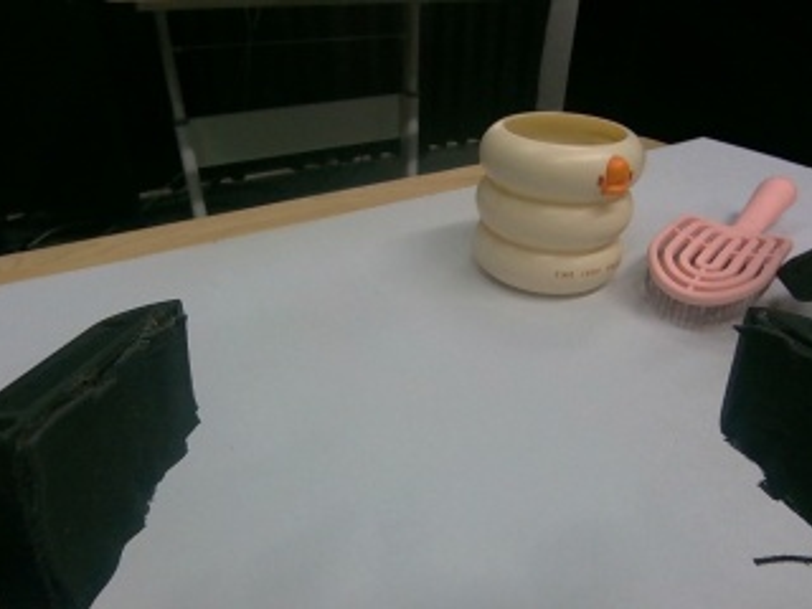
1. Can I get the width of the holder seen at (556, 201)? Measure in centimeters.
9.8 cm
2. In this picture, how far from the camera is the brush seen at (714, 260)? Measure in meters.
0.352 m
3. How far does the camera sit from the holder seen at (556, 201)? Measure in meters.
0.329 m
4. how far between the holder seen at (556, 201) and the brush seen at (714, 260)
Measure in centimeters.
11.5 cm
